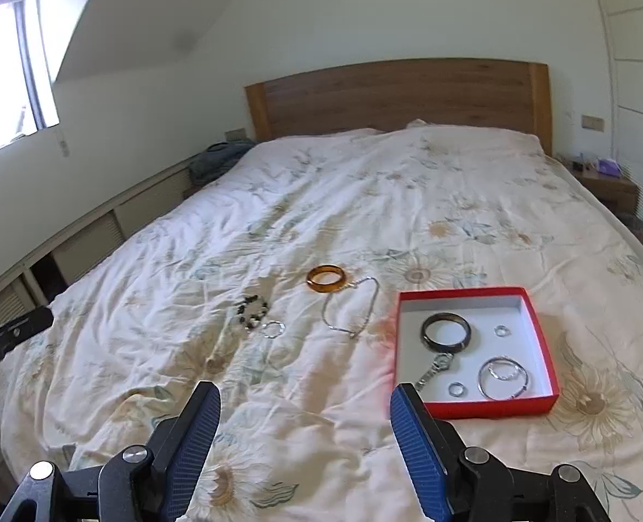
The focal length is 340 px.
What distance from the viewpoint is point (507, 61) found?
144.6cm

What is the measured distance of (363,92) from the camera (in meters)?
1.817

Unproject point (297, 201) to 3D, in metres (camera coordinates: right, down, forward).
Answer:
(-0.077, -0.192, 1.081)

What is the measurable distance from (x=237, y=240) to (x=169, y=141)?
1.561 meters

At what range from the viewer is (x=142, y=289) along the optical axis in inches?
28.19

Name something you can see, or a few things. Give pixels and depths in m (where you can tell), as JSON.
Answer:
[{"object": "silver chain", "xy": [350, 309]}, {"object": "small silver ring", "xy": [274, 329]}, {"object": "black beaded bracelet", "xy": [251, 310]}, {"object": "wooden headboard", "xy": [398, 96], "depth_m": 1.764}, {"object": "dark bangle", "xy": [446, 331]}, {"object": "red box", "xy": [477, 351], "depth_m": 0.422}]

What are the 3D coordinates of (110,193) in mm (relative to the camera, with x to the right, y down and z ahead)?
(-1145, -408, 1574)

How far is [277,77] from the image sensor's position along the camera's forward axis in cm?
195.5

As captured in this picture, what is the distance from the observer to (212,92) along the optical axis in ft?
6.922

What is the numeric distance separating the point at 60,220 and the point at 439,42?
2.211 m

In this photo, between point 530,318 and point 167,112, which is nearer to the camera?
point 530,318

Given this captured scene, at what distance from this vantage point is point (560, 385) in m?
0.340

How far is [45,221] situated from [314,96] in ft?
5.416

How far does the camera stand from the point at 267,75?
6.435 ft

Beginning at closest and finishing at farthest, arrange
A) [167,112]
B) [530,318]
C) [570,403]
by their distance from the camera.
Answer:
[570,403] < [530,318] < [167,112]

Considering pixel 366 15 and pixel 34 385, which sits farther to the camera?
pixel 366 15

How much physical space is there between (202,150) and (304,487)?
2398 millimetres

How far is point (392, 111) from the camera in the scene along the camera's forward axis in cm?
181.8
